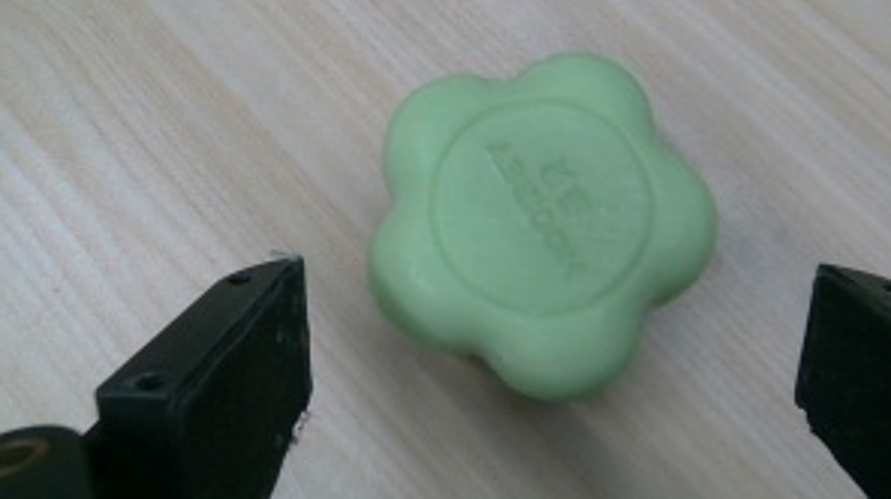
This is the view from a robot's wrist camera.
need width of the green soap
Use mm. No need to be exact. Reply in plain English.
That'd be about 60 millimeters.
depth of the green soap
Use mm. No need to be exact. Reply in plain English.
114 millimeters.
